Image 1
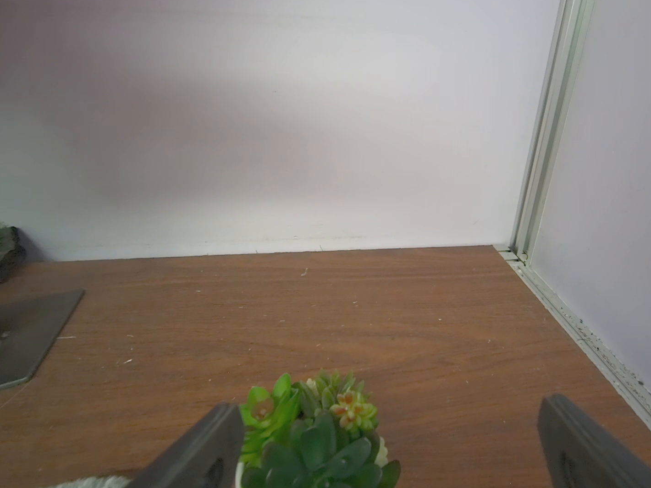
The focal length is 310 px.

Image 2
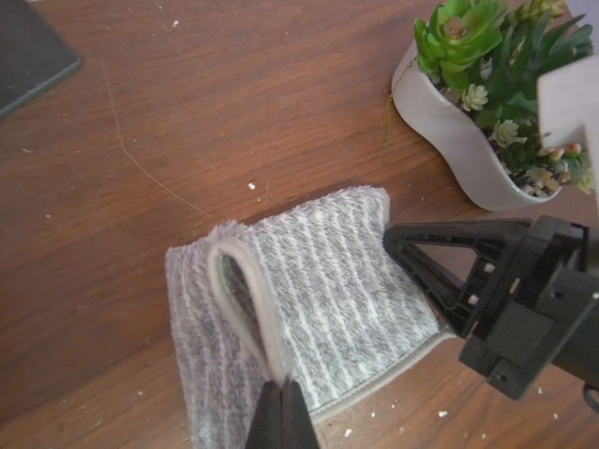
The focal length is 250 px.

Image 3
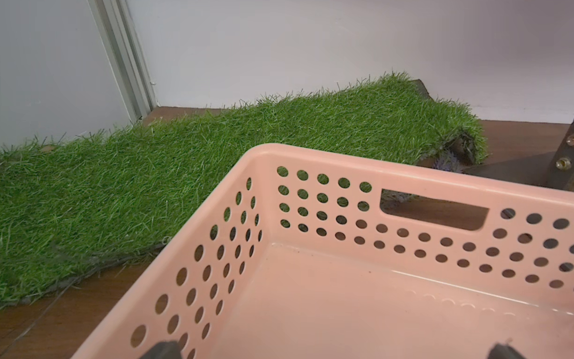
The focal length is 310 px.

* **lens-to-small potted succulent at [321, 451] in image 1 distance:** 14.6 cm
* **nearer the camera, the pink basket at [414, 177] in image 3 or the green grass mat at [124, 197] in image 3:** The pink basket
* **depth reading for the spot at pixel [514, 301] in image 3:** 22.0 cm
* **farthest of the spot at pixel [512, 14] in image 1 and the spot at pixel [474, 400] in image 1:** The spot at pixel [512, 14] in image 1
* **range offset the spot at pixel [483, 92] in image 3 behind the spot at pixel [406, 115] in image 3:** 5.8 cm
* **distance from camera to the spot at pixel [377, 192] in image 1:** 47.6 cm
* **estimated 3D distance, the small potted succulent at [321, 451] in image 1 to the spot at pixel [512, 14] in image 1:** 51.0 cm
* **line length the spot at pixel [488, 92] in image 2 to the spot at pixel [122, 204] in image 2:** 27.2 cm
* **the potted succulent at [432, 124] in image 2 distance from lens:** 22.4 cm
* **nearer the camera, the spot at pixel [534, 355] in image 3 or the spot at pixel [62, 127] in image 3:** The spot at pixel [534, 355] in image 3
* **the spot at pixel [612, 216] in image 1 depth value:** 31.8 cm
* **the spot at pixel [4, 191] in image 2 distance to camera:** 14.7 cm
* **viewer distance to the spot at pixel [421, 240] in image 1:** 50.3 cm
